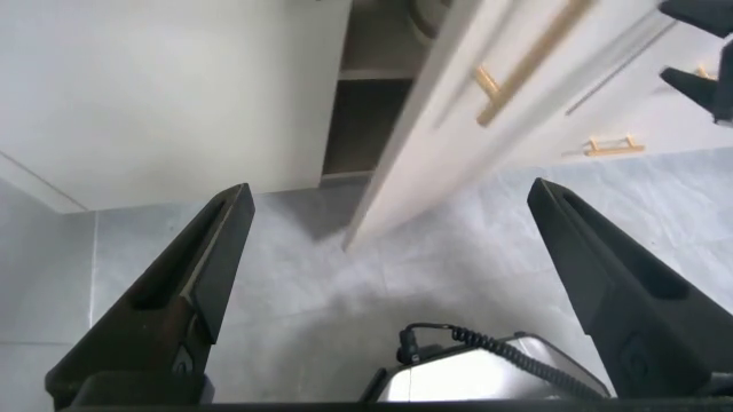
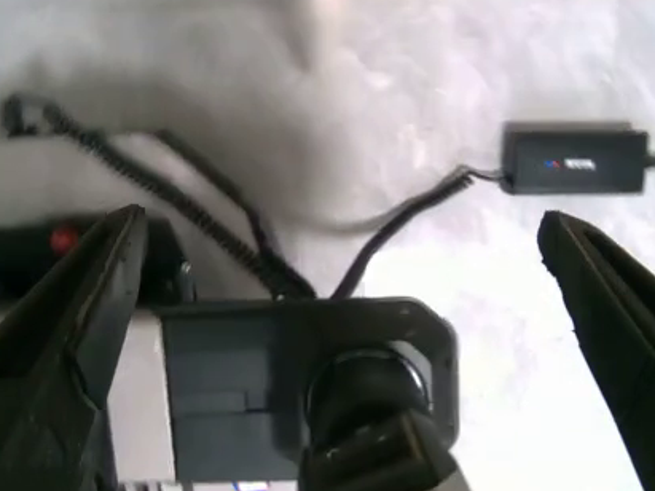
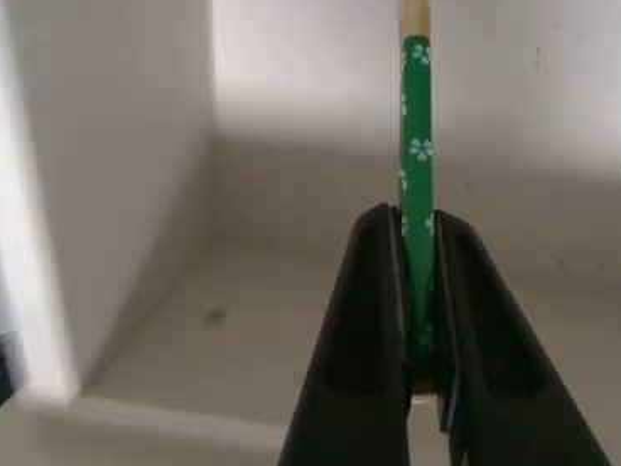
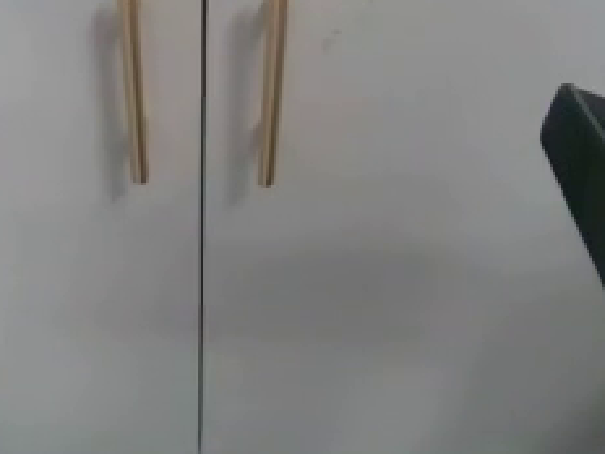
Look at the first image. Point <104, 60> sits 35.2 cm from the camera.
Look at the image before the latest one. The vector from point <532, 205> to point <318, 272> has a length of 11.4 cm.
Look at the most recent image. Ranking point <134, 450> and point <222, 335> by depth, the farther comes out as point <134, 450>.
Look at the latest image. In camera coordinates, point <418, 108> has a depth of 49.9 cm.
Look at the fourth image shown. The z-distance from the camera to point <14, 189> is 51.6 cm.
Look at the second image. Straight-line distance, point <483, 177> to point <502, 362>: 33.4 cm.
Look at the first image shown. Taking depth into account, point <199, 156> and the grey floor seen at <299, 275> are 30.5 cm apart.
